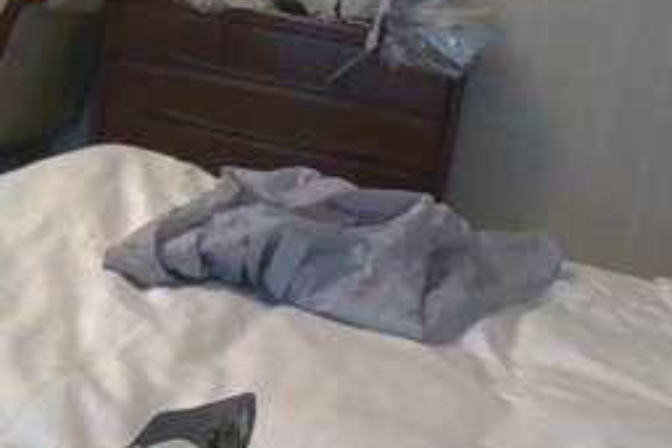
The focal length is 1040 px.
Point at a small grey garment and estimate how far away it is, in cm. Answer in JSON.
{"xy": [386, 262], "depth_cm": 123.9}
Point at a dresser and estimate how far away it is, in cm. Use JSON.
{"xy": [233, 85], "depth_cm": 322.2}
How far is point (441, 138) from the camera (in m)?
3.207
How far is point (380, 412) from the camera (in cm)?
91.6
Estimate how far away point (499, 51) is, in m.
3.664
